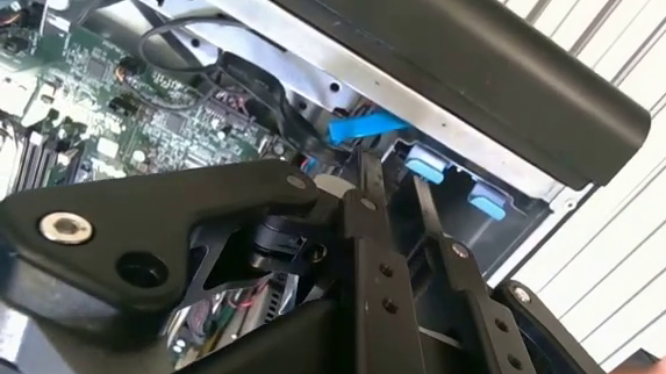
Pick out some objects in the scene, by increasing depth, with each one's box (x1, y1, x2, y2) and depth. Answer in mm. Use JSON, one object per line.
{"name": "blue plastic tab", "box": [328, 109, 409, 145], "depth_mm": 173}
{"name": "light blue plastic latch", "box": [406, 145, 449, 185], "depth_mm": 182}
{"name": "blue plastic tab", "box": [406, 160, 444, 185], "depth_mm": 186}
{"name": "light blue plastic latch", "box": [468, 184, 507, 221], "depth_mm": 189}
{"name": "black cable", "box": [138, 16, 250, 73], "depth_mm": 214}
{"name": "green circuit board", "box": [0, 28, 293, 186], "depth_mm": 316}
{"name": "black cable", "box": [121, 70, 215, 113], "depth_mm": 318}

